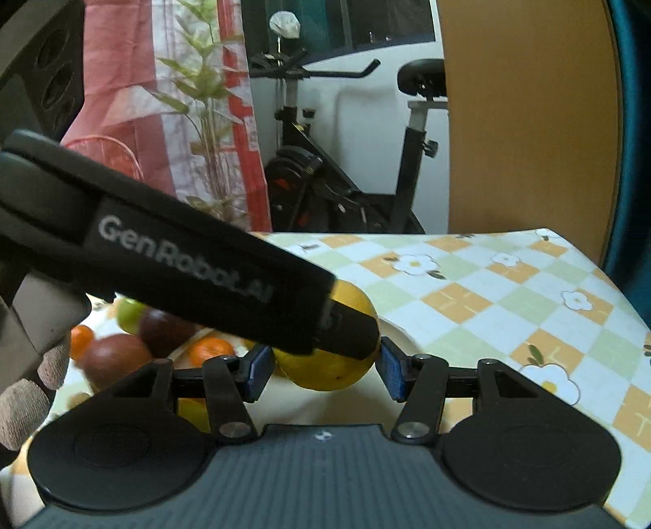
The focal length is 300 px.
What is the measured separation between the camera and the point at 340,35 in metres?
1.224

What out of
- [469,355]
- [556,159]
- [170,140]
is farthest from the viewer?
[170,140]

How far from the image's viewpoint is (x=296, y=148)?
1193 mm

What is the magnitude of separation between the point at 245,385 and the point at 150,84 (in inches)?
44.07

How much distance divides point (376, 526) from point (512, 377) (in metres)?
0.063

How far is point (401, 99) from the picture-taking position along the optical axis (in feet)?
3.498

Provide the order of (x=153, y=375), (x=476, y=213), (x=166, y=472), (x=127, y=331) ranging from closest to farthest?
(x=166, y=472) < (x=153, y=375) < (x=127, y=331) < (x=476, y=213)

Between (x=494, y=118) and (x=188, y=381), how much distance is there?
53.4 cm

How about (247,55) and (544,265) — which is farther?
(247,55)

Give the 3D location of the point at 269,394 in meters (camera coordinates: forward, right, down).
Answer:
(0.205, -0.040, 0.091)

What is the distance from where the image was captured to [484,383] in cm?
7.4

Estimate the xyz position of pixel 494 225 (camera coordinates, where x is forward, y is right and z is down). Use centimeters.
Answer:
(48.8, 30.8, -7.8)

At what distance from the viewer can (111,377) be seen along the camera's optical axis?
0.163m

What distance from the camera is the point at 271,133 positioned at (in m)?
1.474

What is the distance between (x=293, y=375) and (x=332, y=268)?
0.255 m

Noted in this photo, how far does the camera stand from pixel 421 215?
122.4cm

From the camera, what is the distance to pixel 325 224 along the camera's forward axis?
1.257 m

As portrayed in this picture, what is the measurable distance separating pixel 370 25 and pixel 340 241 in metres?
1.301

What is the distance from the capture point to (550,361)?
0.619 feet

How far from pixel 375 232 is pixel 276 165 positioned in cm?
54.3

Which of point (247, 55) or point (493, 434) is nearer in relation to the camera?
point (493, 434)

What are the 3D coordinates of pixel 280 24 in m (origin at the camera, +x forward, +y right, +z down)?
(1.262, -0.238, -1.343)

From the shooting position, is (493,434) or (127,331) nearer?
(493,434)
